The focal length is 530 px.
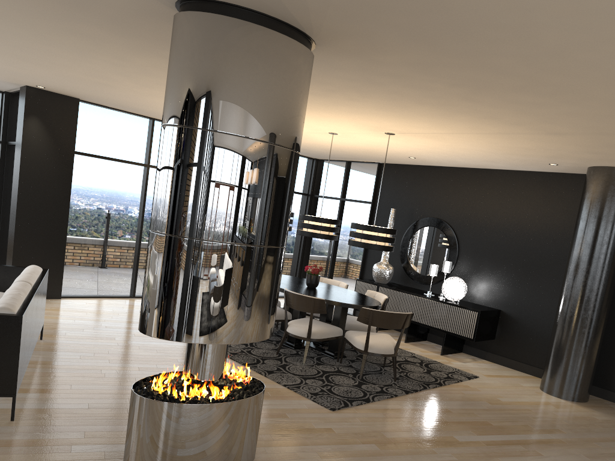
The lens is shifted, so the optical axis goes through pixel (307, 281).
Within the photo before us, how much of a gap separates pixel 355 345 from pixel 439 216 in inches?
131

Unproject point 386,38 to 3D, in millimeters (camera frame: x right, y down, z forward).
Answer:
(437, -1347, 2934)

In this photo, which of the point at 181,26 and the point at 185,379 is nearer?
the point at 181,26

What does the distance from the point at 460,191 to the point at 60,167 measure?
570 centimetres

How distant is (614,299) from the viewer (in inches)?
256

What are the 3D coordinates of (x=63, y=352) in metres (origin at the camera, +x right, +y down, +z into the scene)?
(-2.41, 0.70, 5.24)

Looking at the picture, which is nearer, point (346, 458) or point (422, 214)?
point (346, 458)

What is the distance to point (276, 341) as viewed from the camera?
22.4 ft

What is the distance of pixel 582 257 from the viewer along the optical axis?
6.14 m

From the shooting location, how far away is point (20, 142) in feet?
22.1

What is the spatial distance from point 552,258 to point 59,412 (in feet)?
20.1

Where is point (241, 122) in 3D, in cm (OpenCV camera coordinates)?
(-36, -87, 290)

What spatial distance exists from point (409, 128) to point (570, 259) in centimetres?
258

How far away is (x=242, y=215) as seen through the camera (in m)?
3.00

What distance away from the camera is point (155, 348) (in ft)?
19.1

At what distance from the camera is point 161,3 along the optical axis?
2942mm

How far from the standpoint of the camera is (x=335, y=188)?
9.87 metres

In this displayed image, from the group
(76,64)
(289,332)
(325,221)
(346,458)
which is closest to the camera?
(346,458)

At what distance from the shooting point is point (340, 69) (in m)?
3.70

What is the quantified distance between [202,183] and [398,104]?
233 centimetres

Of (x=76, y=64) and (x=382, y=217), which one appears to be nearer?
(x=76, y=64)

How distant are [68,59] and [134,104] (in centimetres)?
208

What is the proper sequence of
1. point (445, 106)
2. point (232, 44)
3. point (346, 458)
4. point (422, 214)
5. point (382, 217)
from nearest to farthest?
1. point (232, 44)
2. point (346, 458)
3. point (445, 106)
4. point (422, 214)
5. point (382, 217)
